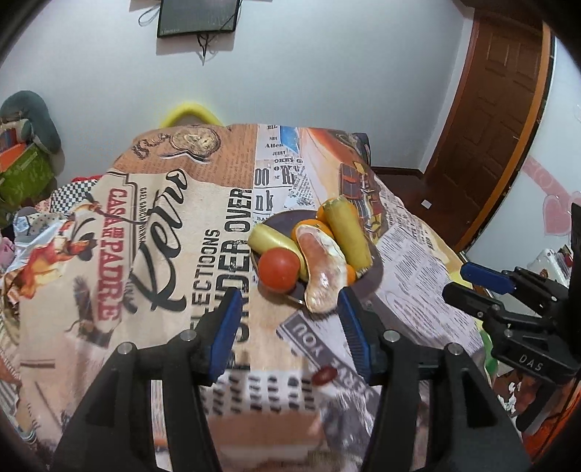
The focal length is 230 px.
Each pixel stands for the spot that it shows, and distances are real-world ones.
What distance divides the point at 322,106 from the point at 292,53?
415 mm

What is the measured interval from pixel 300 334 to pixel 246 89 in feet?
4.181

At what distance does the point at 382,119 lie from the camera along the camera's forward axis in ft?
4.869

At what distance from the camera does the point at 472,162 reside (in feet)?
4.620

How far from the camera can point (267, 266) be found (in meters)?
0.237

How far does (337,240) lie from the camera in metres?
0.304

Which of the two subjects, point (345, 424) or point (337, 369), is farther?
point (337, 369)

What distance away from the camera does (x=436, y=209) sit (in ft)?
5.489

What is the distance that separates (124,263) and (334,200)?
30.6 centimetres

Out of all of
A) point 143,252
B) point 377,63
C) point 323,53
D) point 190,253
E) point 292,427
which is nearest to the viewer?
point 292,427

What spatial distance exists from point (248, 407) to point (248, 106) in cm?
135.4

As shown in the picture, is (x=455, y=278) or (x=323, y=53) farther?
(x=323, y=53)

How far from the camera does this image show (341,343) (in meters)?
0.240

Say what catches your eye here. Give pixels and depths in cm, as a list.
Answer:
- small red scrap [325,375]: 19.5 cm

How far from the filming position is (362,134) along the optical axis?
1358 mm

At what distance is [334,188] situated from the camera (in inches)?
18.16

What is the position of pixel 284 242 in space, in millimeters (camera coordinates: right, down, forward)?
(-8, 8, 283)

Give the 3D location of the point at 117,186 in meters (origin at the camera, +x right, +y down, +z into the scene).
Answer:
(-0.331, -0.094, 0.331)
